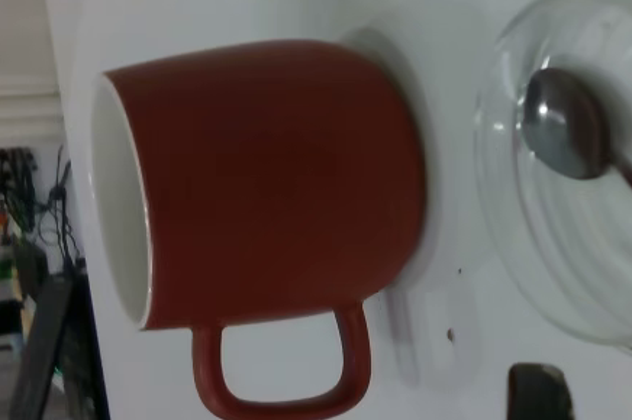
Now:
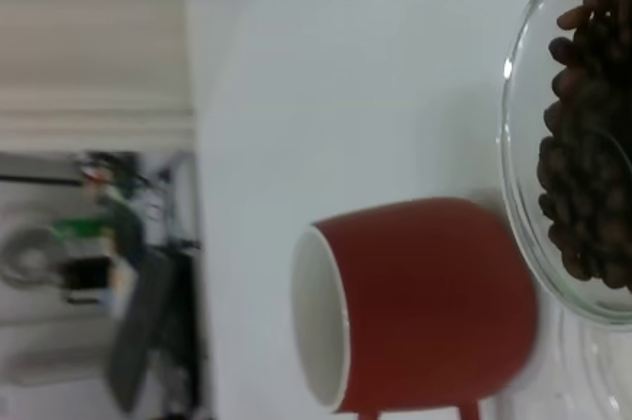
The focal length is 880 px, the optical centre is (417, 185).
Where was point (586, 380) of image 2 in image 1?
[489, 240]
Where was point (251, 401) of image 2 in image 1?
[144, 406]
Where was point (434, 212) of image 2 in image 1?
[276, 50]
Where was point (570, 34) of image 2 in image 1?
out of view
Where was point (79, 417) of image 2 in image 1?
out of view
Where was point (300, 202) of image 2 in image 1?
hidden
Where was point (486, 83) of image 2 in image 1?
out of view
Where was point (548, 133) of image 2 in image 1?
out of view
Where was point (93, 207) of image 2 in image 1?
out of view
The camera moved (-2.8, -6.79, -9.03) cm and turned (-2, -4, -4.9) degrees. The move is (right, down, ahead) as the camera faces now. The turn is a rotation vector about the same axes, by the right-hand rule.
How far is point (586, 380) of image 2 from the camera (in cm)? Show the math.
Same point in image 1: (489, 240)
Lens distortion: small
With the camera's turn undone = (489, 240) rotated by (2, 4, 4.9) degrees = (547, 218)
Disparity in y = 218 - 380 = -162 px
Pixels from centre = 218 - 185 = 33 px
Depth = (focal length * move down - pixels from centre * move ahead) / disparity = (880 * (-6.79) - 33 * (-9.03)) / (-162) = (-5975.2 - (-297.99)) / (-162) = -5677.21 / (-162) = 35.0 cm
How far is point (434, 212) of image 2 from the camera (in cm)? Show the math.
Same point in image 1: (276, 50)
Lens distortion: small
With the camera's turn undone = (276, 50) rotated by (2, 4, 4.9) degrees = (351, 11)
Disparity in y = 11 - 212 = -201 px
Pixels from centre = 11 - 185 = -174 px
Depth = (focal length * move down - pixels from centre * move ahead) / disparity = (880 * (-6.79) - (-174) * (-9.03)) / (-201) = (-5975.2 - 1571.22) / (-201) = -7546.42 / (-201) = 37.5 cm
